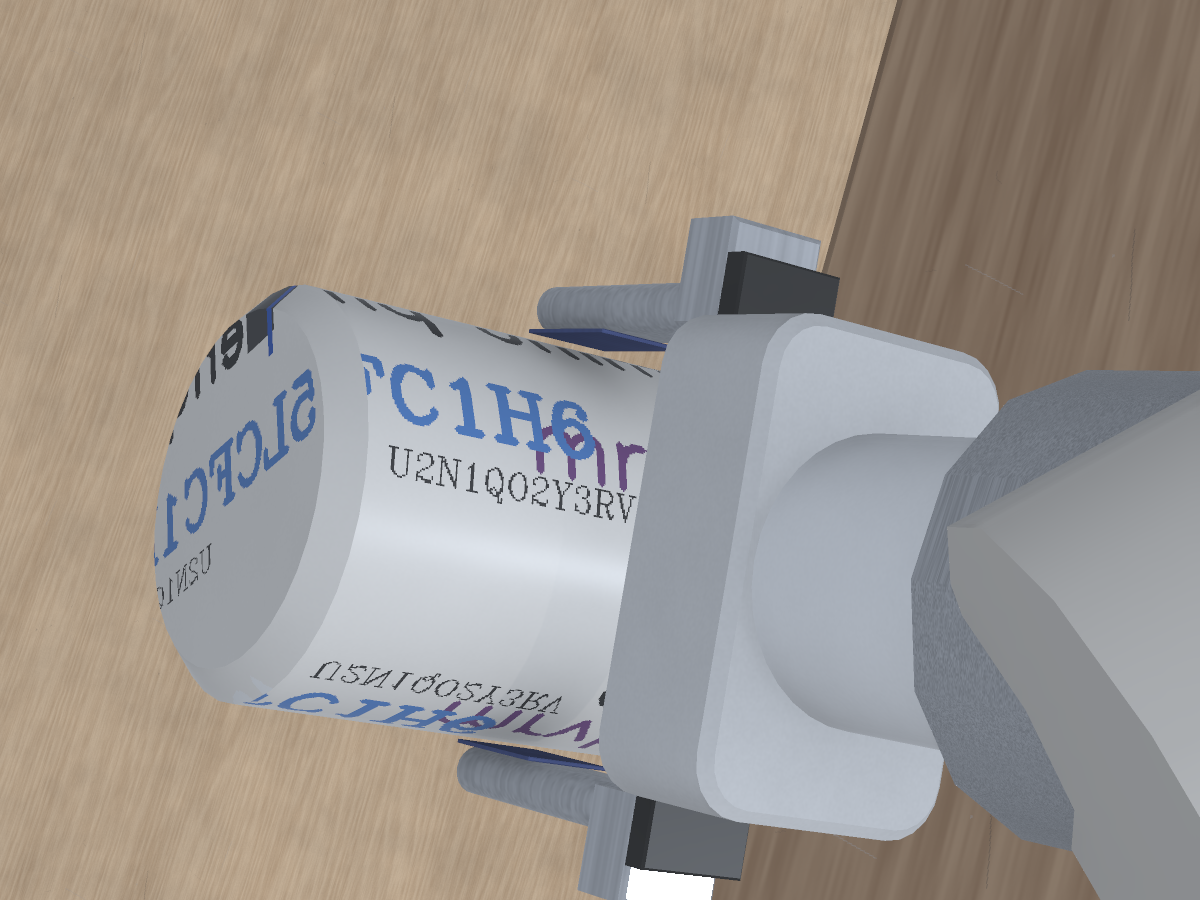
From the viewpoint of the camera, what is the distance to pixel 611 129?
1.685 m

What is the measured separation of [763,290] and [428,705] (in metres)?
0.108

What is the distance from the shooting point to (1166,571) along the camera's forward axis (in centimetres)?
29.8

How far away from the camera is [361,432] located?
1.558ft

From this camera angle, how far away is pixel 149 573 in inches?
64.27

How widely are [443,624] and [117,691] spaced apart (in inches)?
45.95

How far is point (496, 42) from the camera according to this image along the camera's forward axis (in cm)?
170.2

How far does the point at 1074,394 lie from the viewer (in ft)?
1.226

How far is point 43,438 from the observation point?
165.6 centimetres

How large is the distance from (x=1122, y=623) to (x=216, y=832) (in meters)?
1.350

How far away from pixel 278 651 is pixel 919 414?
129mm

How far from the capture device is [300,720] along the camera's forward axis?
63.27 inches

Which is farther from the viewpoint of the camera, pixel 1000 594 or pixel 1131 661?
pixel 1000 594

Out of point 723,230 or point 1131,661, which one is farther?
point 723,230

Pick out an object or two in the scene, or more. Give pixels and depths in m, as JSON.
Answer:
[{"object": "jar", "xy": [402, 520], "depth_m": 0.477}]

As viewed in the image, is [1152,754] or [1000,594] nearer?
[1152,754]

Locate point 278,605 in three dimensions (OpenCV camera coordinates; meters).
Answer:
(-0.060, 0.029, 0.479)

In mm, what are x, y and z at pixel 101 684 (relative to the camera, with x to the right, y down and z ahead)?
(-313, 147, 1618)
